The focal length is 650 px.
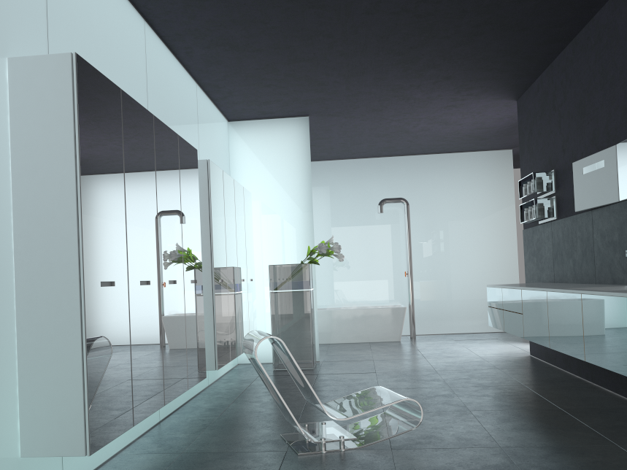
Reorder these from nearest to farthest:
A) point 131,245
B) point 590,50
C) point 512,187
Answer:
point 131,245 → point 590,50 → point 512,187

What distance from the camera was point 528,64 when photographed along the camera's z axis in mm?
8150

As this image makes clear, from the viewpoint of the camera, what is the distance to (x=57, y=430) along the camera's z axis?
3.44 meters

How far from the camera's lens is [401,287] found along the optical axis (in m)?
13.6

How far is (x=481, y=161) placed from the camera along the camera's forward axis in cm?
1365

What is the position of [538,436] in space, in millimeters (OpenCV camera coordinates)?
(1708, 1529, 4909)

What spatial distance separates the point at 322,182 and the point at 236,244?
6.00 meters

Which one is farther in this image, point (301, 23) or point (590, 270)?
point (590, 270)

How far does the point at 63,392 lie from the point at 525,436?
3.38 m

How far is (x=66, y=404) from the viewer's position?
345cm

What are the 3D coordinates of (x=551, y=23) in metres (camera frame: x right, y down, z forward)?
(2.45, -2.17, 6.85)

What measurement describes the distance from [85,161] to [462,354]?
25.3ft

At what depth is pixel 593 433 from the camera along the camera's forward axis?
4.94 m

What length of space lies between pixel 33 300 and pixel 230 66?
15.7ft

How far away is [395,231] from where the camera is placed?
44.9 feet

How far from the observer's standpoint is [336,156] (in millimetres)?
13536

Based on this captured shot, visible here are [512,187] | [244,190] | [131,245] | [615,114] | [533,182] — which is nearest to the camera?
[131,245]

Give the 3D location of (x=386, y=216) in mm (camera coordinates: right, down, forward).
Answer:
(1533, -387, 13706)

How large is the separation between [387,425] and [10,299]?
2.96 metres

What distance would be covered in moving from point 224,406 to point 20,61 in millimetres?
4088

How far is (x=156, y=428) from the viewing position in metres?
5.63

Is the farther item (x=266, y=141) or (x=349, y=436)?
(x=266, y=141)

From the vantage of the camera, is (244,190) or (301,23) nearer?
(301,23)
